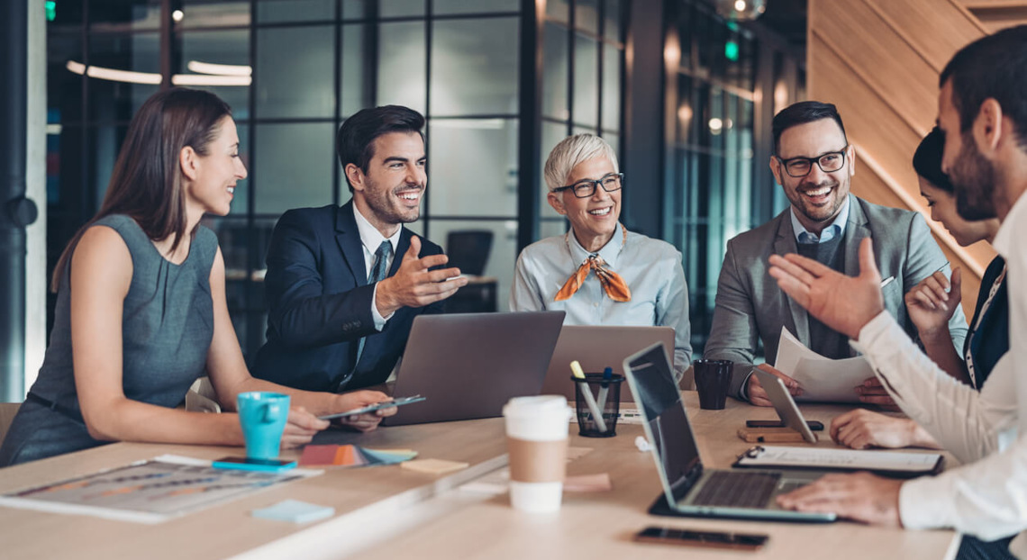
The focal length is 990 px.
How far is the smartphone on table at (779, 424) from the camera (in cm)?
186.1
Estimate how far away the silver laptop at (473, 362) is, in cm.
187.8
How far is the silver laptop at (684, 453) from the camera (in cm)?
132.8
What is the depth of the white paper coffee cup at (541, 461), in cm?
126.1
